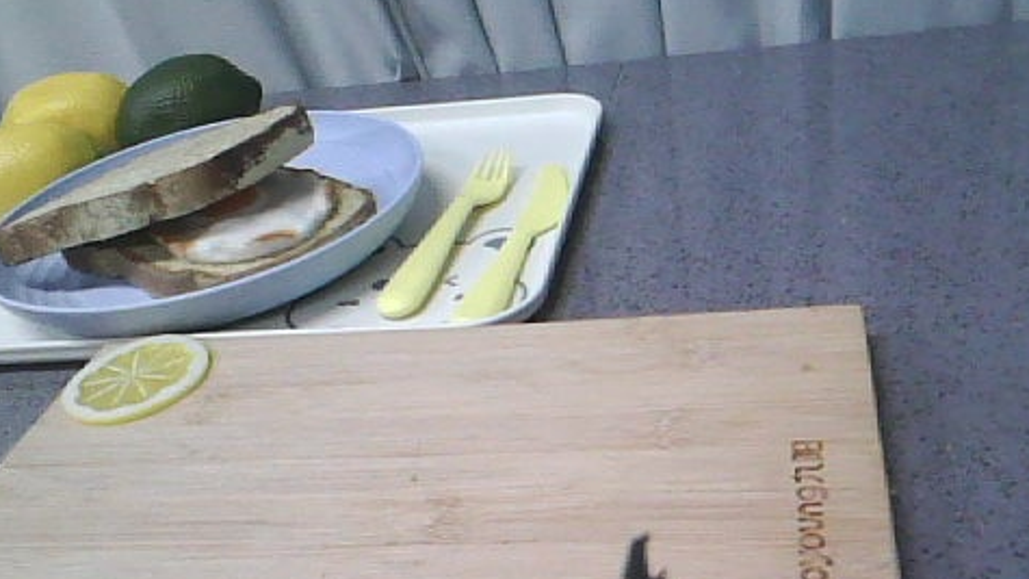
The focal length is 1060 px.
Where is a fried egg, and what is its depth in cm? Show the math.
Position in the image: (278, 213)
Edges: (179, 255), (331, 188)
Apparent size = sqrt((331 - 179)^2 + (255 - 188)^2) = 166 px
Physical size: about 8.1 cm
Distance = focal length * physical size / apparent size = 1060 * 8.1 / 166 = 51.7 cm
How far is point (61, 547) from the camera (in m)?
0.37
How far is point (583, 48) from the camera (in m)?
0.75
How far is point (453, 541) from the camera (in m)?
0.34
